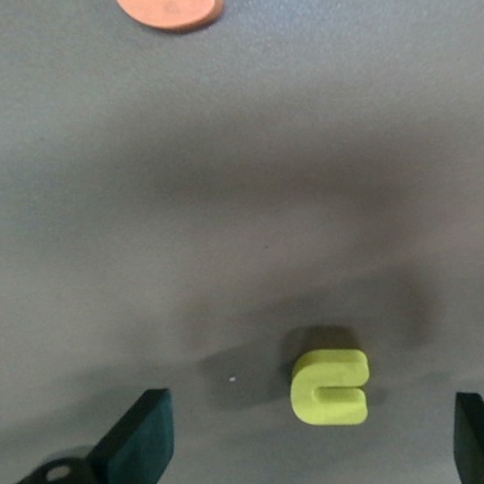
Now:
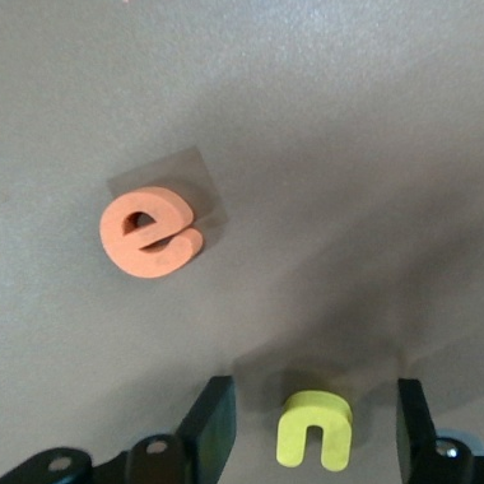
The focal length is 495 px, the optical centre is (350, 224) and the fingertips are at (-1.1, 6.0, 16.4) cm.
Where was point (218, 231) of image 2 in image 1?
[242, 1]
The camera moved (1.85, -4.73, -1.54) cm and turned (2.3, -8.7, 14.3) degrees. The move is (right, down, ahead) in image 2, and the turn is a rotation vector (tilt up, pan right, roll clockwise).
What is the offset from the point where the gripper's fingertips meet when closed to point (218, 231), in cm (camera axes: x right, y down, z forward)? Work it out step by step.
In image 1: (242, 1)
Lens distortion: small
With the camera's turn undone = (242, 1) rotated by (-2.3, 8.7, -14.3) degrees = (272, 53)
Parallax in y = 53 − 231 = -178 px
Pixels from centre = 53 − 224 = -171 px
Depth = (focal length × move down − pixels from centre × move ahead) / parallax = (495 × (-4.73) − (-171) × (-1.54)) / (-178) = (-2341.35 − 263.34) / (-178) = -2604.69 / (-178) = 14.6 cm
Right of the camera = (x − centre x) × depth / focal length = (218 − 350) × 14.6 / 495 = -3.9 cm
Down from the camera = (y − centre y) × depth / focal length = (231 − 224) × 14.6 / 495 = 0.2 cm
From the fingertips = (right, down, depth) − fingertips = (-3.9, 0.2, 14.6) − (-1.1, 6.0, 16.4) = (-2.8, -5.8, -1.8) cm
Would closing now pinch that exact spot? no
